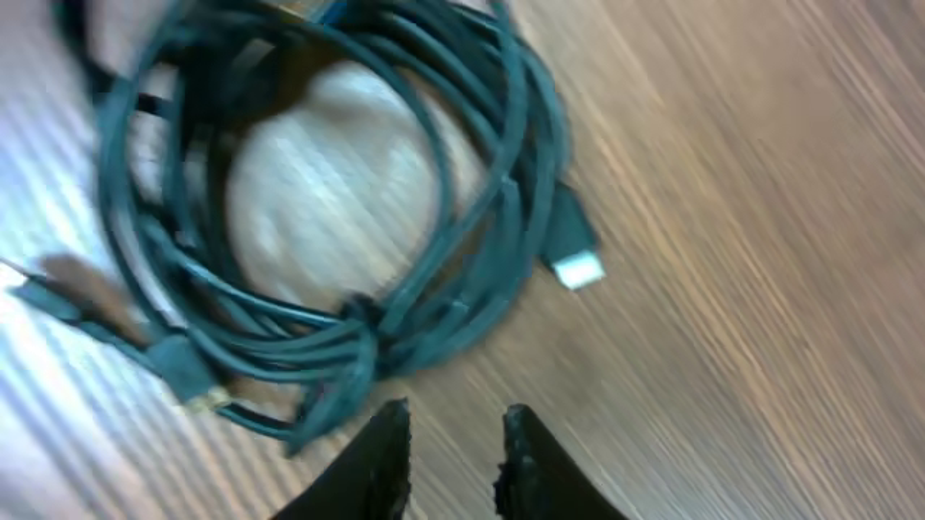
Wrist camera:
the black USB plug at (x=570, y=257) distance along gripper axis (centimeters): 8
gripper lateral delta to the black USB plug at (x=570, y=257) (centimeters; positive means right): 4
